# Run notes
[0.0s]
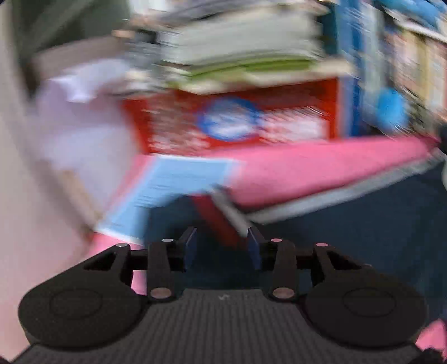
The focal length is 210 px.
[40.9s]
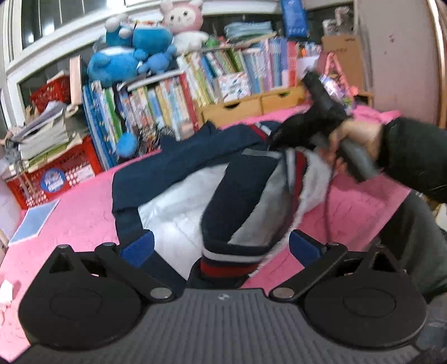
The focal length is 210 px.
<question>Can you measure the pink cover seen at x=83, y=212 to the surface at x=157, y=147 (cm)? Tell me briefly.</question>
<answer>Roughly 34.4 cm in a straight line.</answer>
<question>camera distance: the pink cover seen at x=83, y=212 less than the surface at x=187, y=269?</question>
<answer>No.</answer>
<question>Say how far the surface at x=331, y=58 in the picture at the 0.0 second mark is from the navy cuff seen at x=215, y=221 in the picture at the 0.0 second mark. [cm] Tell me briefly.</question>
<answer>24.1 cm</answer>
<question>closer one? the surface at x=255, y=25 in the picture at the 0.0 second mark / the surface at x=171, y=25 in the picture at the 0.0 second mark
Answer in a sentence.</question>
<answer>The surface at x=255, y=25 in the picture at the 0.0 second mark is in front.</answer>
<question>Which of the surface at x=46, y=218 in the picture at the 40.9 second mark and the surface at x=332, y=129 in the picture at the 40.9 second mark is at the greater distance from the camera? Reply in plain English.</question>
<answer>The surface at x=46, y=218 in the picture at the 40.9 second mark, I'd say.</answer>
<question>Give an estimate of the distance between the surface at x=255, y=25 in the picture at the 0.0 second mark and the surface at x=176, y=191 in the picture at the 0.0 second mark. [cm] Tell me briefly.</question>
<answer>Roughly 25.5 cm in a straight line.</answer>
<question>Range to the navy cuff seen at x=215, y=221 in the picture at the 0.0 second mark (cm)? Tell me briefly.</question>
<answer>Around 24.5 cm.</answer>
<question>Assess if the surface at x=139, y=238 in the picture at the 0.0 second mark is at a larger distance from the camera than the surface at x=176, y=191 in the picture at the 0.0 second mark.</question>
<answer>No.</answer>
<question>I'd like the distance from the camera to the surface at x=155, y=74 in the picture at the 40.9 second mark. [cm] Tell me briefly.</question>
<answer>Looks like 60.2 cm.</answer>
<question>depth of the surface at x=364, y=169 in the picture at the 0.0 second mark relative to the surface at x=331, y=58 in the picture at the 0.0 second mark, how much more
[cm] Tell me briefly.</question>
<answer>Just about 6.2 cm.</answer>
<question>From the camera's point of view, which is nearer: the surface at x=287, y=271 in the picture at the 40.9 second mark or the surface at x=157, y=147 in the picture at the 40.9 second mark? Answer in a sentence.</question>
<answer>The surface at x=287, y=271 in the picture at the 40.9 second mark is closer to the camera.</answer>
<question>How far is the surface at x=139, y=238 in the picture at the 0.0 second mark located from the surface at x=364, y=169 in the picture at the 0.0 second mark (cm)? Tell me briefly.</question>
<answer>~32.5 cm</answer>
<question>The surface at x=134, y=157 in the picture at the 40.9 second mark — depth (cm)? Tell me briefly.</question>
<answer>Around 62.0 cm.</answer>
